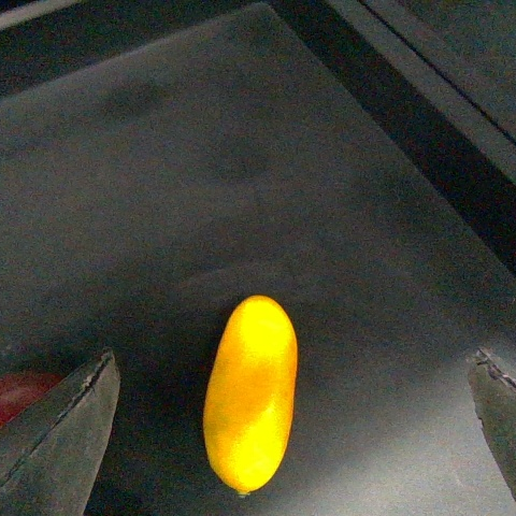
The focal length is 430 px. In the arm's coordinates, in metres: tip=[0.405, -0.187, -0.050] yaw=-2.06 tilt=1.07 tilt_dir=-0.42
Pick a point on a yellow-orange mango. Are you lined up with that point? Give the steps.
Yellow-orange mango: pixel (249, 392)
Where the gripper would land, going straight down: (294, 463)
Offset right in the image ≈ -0.025 m
Offset up in the image ≈ 0.033 m
Image right, in the arm's axes = (cos(yaw), sin(yaw)) = (cos(-2.06), sin(-2.06)) = (-0.470, -0.883)
Image up, in the arm's axes = (-sin(yaw), cos(yaw)) = (0.883, -0.470)
Move = offset right * image right + offset up * image up = -0.025 * (-0.470, -0.883) + 0.033 * (0.883, -0.470) = (0.041, 0.007) m
New position = tip + move = (0.405, -0.187) + (0.041, 0.007) = (0.446, -0.180) m
Distance to move = sqrt(0.041^2 + 0.007^2) = 0.042 m
Lined up (within 0.02 m)? 0.042 >= 0.02, so no
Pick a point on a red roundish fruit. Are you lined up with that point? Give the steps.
Red roundish fruit: pixel (3, 403)
Where the gripper would land, going straight down: (294, 463)
Offset right in the image ≈ -0.176 m
Offset up in the image ≈ 0.026 m
Image right, in the arm's axes = (cos(yaw), sin(yaw)) = (cos(-2.06), sin(-2.06)) = (-0.470, -0.883)
Image up, in the arm's axes = (-sin(yaw), cos(yaw)) = (0.883, -0.470)
Move = offset right * image right + offset up * image up = -0.176 * (-0.470, -0.883) + 0.026 * (0.883, -0.470) = (0.106, 0.143) m
New position = tip + move = (0.405, -0.187) + (0.106, 0.143) = (0.511, -0.044) m
Distance to move = sqrt(0.106^2 + 0.143^2) = 0.178 m
Lined up (within 0.02 m)? 0.178 >= 0.02, so no
